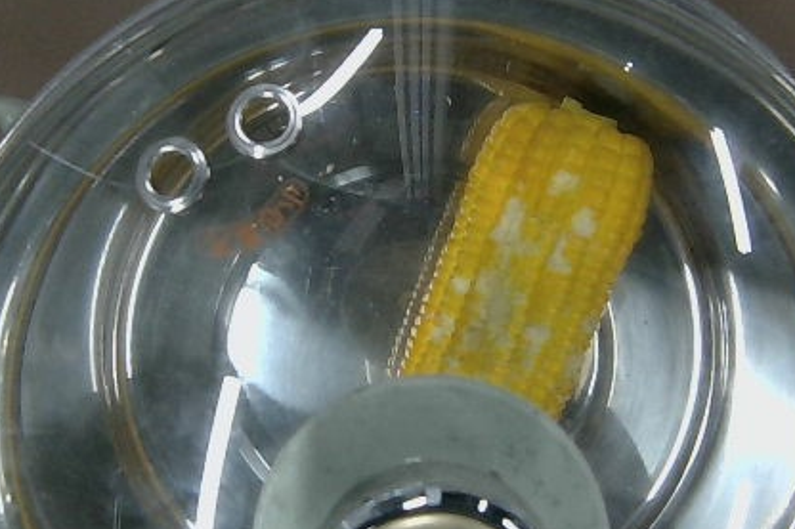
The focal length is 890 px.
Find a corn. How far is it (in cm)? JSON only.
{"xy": [551, 207], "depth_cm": 23.4}
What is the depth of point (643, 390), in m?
0.30
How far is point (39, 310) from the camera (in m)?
0.22
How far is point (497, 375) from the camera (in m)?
0.24
